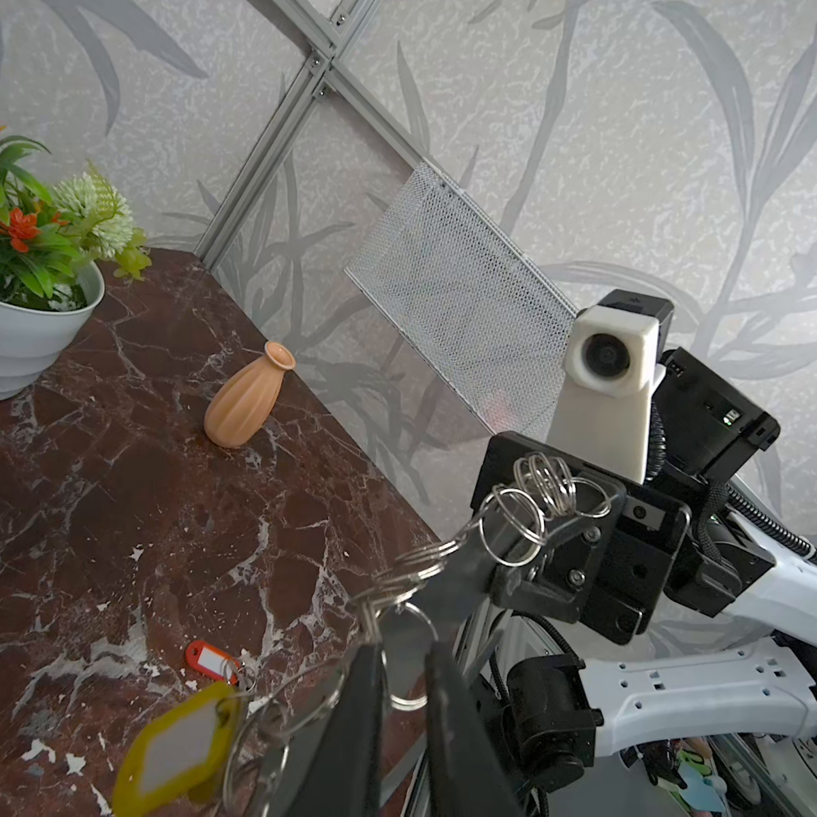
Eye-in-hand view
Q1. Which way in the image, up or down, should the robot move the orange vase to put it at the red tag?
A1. Down.

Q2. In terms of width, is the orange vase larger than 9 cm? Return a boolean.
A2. False

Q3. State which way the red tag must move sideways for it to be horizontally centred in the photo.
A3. Right.

